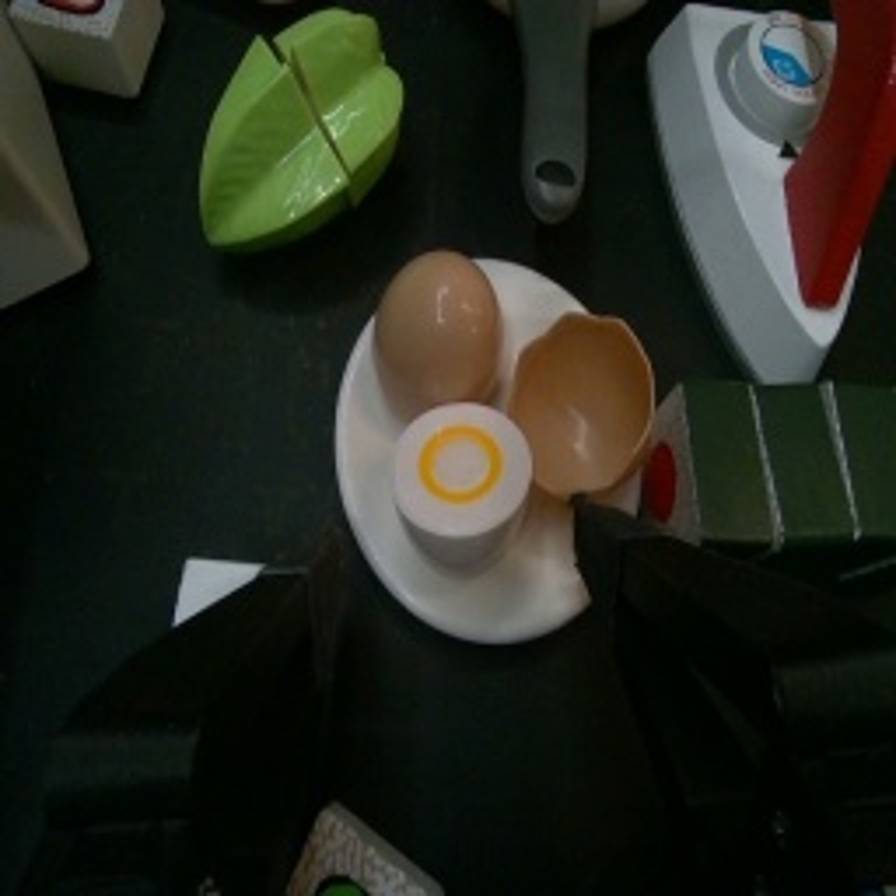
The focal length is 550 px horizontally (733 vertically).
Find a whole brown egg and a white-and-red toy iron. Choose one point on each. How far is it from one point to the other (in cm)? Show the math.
Whole brown egg: at (435, 323), depth ≈ 16.0 cm
White-and-red toy iron: at (754, 106), depth ≈ 20.4 cm
Gap in the image plane ≈ 13.9 cm
Depth gap = 20.4 - 16.0 = 4.4 cm
Total distance = √(gap in the image plane² + depth gap²) = √(13.9² + 4.4²) = 14.6 cm
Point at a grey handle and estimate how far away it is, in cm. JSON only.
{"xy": [544, 141], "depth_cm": 17.5}
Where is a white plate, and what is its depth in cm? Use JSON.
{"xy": [393, 579], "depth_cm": 16.4}
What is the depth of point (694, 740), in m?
0.106
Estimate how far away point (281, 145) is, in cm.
17.6
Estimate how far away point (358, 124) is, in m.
0.182
